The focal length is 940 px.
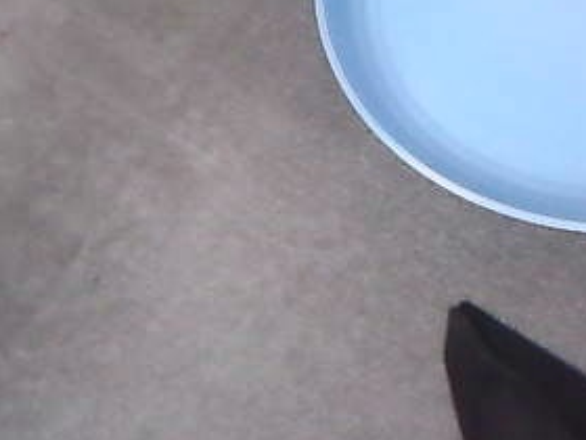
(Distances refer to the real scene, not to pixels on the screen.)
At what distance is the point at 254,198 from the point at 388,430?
94 mm

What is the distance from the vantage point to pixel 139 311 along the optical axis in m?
0.356

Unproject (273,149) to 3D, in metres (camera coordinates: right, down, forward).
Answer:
(-0.007, -0.027, 0.363)

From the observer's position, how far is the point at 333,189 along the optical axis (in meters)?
0.354

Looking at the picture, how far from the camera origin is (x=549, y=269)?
0.332 meters

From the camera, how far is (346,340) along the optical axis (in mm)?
338

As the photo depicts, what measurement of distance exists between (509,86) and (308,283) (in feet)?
0.334

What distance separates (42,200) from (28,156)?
0.022 m

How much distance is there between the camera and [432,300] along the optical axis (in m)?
0.336

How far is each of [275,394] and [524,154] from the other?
0.396 feet

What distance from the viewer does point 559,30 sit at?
35.2 centimetres

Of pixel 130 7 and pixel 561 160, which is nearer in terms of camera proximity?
pixel 561 160

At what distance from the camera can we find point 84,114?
385mm

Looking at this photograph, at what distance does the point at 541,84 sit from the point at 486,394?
0.834 feet

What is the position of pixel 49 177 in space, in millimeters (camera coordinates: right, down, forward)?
(-100, -17, 380)

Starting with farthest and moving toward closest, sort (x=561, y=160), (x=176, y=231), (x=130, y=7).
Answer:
(x=130, y=7) → (x=176, y=231) → (x=561, y=160)

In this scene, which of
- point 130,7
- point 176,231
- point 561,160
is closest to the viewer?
point 561,160

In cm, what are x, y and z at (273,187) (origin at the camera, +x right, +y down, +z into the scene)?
(-0.7, -1.2, 35.9)

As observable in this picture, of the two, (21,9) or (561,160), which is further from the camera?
(21,9)

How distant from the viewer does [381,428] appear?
329 mm

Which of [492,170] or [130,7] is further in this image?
[130,7]

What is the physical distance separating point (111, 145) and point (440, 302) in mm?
142

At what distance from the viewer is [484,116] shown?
1.145 feet
